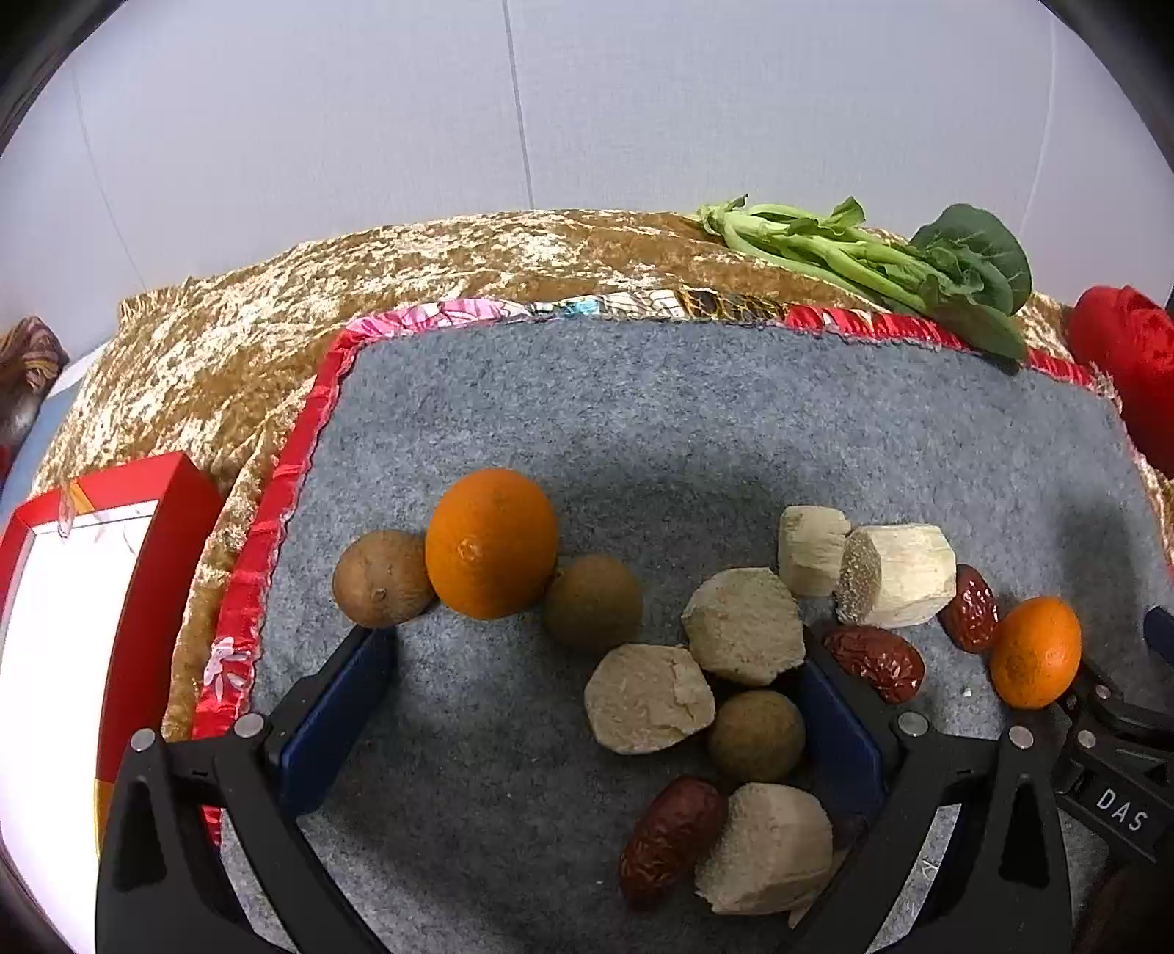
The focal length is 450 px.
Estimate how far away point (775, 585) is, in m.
0.089
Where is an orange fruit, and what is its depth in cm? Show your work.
Location: (491, 544)
Endpoints: (491, 468), (491, 618)
Span in pixels = 618 - 468 = 150 px
True span ≈ 3.0 cm
Distance = focal length * true span / span in pixels = 450 * 3.0 / 150 = 9.0 cm
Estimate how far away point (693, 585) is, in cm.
10.4
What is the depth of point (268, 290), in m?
0.202
